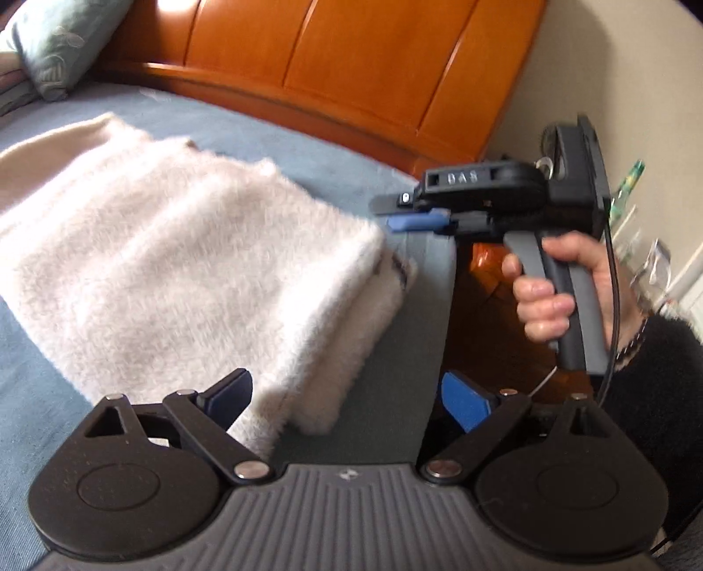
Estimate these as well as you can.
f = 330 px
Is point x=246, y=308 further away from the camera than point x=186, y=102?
no
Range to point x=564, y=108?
0.501 m
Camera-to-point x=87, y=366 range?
0.146 m
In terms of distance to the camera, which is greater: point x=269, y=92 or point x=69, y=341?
point x=269, y=92
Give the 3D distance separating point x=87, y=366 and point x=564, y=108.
0.839 m
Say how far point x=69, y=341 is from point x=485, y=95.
0.591 m
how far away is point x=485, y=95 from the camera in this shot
0.418 m
